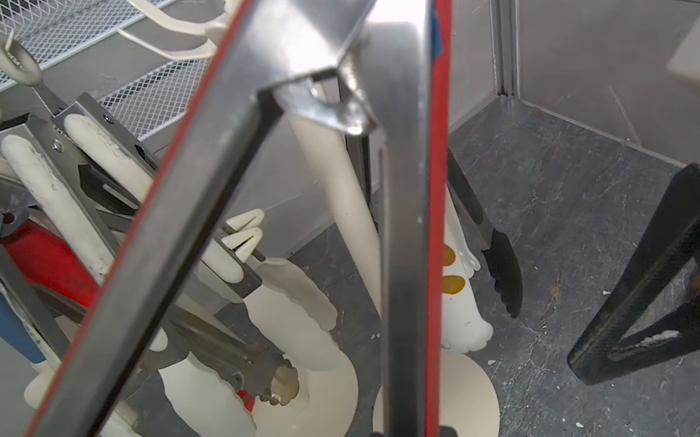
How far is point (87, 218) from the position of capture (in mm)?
214

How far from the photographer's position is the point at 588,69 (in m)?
0.604

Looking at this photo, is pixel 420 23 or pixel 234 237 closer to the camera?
pixel 420 23

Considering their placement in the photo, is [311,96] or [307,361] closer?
[311,96]

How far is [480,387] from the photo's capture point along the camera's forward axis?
1.352 feet

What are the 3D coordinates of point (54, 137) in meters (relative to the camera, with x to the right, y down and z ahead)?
(-0.135, -0.035, 0.210)

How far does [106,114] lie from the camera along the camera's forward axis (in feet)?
0.757

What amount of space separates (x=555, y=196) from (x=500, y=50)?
308 mm

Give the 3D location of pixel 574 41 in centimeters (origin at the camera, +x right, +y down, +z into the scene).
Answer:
(36.7, -27.0, 60.2)

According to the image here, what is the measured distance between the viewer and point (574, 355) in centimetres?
14.1

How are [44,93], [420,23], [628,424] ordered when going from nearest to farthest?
1. [420,23]
2. [44,93]
3. [628,424]

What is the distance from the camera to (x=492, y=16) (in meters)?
0.674

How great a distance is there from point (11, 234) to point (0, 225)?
2.0 cm

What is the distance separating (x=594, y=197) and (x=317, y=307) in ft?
1.442

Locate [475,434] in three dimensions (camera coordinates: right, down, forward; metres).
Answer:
(0.131, 0.209, 0.384)

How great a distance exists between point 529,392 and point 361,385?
7.61 inches

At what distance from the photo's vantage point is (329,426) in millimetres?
447

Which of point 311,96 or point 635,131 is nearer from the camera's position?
point 311,96

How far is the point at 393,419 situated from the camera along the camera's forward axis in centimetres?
6.3

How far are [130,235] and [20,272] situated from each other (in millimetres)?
196

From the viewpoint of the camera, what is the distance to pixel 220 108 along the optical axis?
0.191 ft

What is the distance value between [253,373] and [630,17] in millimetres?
632

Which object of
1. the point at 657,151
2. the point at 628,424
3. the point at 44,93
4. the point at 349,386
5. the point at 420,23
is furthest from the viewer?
the point at 657,151
